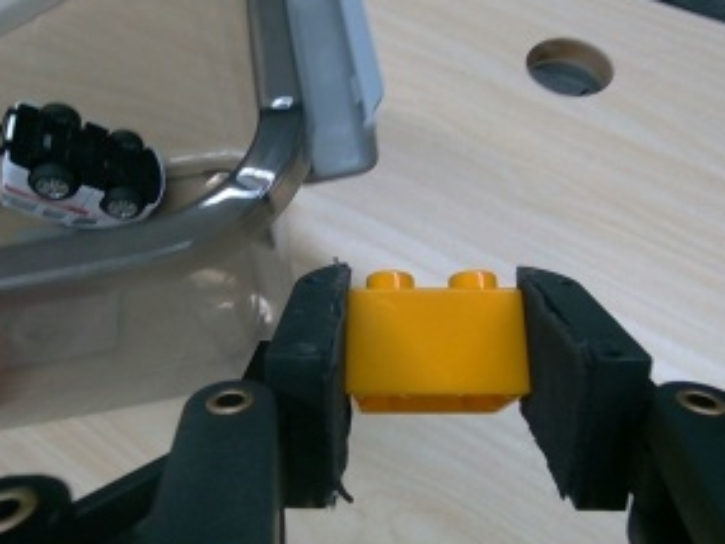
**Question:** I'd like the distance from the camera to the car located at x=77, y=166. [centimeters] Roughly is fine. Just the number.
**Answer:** 24

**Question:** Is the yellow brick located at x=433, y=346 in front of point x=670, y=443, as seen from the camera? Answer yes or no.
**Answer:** No.

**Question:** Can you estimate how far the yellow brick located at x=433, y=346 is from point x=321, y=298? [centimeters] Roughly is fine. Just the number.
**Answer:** 2

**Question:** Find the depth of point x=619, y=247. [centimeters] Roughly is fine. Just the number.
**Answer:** 25

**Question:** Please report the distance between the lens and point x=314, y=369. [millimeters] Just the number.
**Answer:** 71

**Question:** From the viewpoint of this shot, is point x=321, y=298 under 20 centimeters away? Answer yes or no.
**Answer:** Yes.

